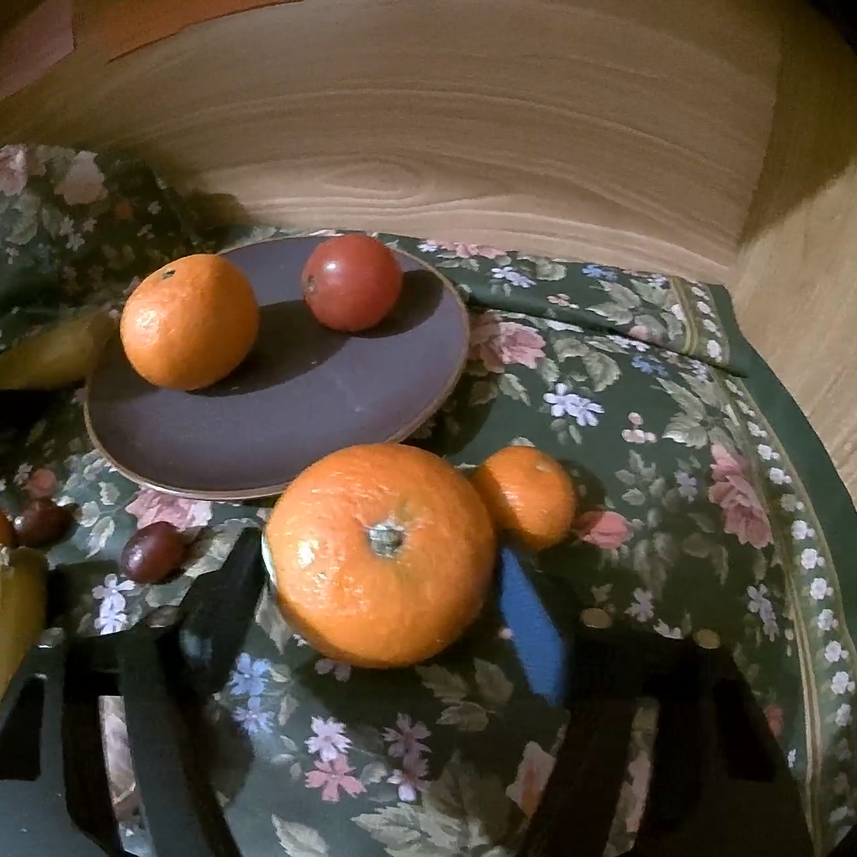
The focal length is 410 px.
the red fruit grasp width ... 2 in.
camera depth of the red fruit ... 7 in.
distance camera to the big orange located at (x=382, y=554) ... 3 in.
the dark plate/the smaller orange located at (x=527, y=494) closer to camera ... The smaller orange.
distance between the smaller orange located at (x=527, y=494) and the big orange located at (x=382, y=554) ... 2 in.
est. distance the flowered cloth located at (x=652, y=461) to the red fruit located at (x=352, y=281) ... 6 in.
